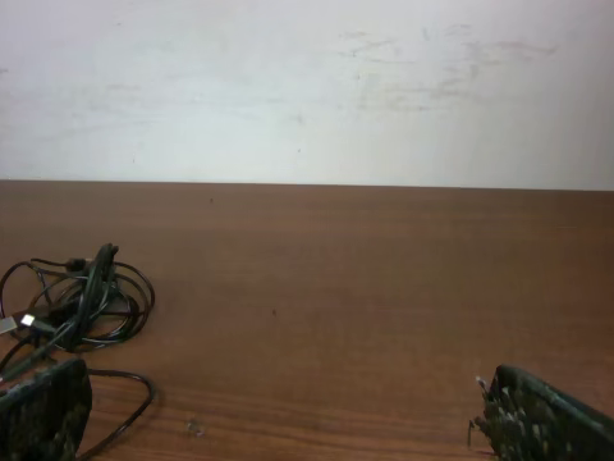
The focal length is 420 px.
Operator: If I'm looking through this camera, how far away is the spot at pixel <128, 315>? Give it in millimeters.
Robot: Around 368 mm
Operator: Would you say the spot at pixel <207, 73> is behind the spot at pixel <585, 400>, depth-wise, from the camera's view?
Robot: Yes
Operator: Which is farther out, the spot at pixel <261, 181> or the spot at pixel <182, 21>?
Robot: The spot at pixel <261, 181>
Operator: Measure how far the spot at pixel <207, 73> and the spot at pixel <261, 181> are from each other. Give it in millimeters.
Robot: Around 172 mm
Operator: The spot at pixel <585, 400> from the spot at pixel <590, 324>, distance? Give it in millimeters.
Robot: Around 88 mm
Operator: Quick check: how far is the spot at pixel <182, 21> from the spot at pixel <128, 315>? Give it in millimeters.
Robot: Around 392 mm
